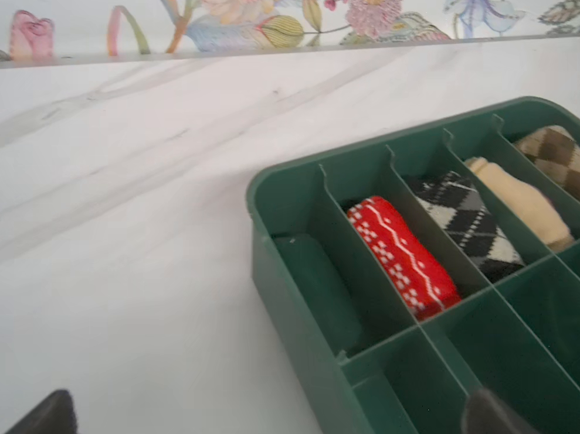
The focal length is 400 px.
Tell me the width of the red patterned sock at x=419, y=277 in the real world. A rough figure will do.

30 mm

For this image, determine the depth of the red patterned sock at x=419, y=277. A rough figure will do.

253 mm

